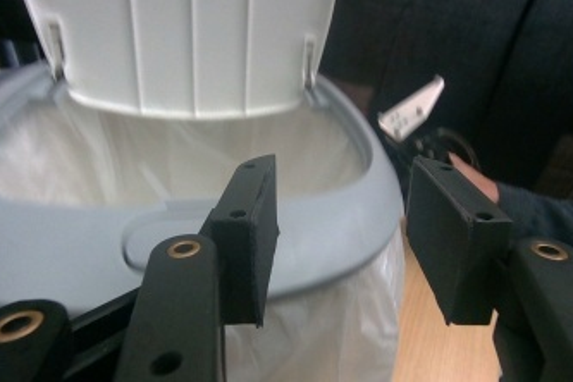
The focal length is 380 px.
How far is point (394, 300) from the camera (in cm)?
15.0
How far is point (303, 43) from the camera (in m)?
0.24
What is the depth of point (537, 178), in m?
1.30
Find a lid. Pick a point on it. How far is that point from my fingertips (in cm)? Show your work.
Where the fingertips would meet: pixel (341, 200), depth ≈ 11.4 cm
Lid: pixel (174, 42), depth ≈ 22.2 cm
Ahead = object depth − fingertip depth = 22.2 − 11.4 = 10.8 cm
Right of the fingertips ≈ -9.0 cm
Down from the fingertips ≈ -8.7 cm
Distance = √(ahead² + right² + down²) = √(10.8² + (-9.0)² + (-8.7)²) = 16.5 cm
